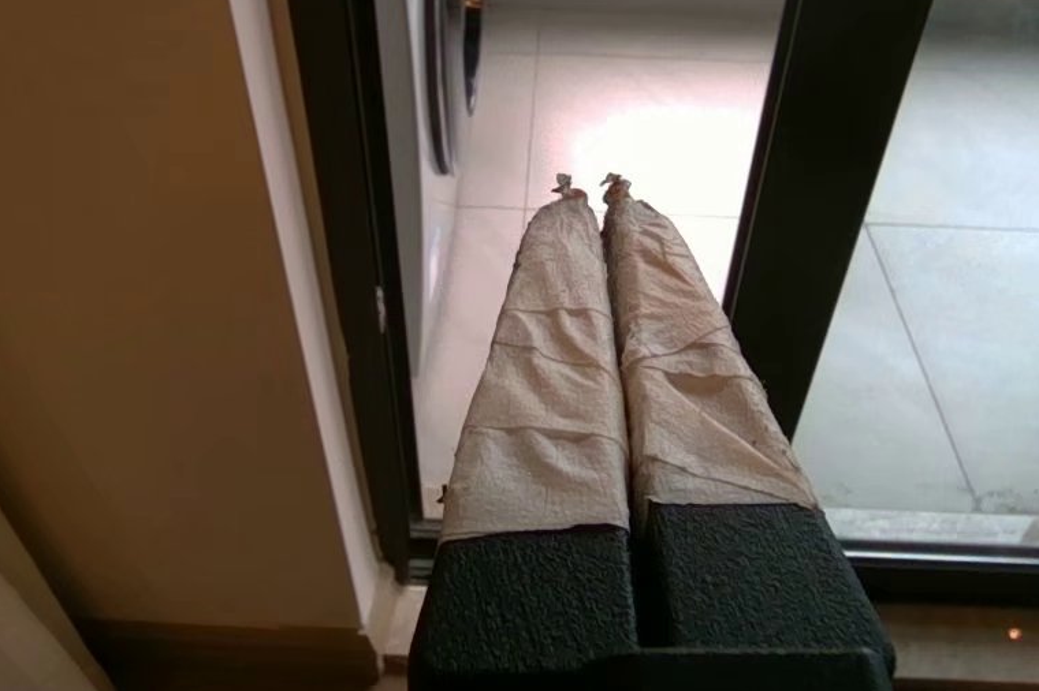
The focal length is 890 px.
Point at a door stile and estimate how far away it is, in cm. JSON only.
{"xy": [848, 68], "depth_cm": 55.6}
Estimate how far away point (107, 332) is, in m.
0.624
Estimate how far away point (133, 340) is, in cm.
63.0
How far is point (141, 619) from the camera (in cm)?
92.5
